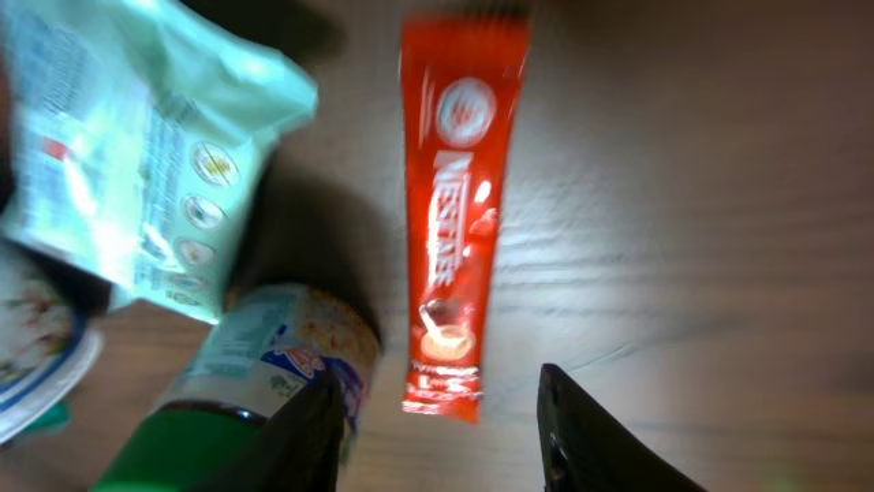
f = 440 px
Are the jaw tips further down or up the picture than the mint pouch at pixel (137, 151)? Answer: down
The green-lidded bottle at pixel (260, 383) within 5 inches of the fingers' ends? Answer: yes
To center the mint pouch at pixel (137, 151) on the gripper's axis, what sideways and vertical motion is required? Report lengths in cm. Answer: left by 8.1 centimetres / up by 4.4 centimetres
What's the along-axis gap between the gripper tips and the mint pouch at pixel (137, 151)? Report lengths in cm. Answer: 4.7 centimetres
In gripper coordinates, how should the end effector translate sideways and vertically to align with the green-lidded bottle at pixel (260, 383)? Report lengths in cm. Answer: left by 5.1 centimetres / down by 2.1 centimetres
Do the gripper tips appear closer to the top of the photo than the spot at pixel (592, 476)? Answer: yes
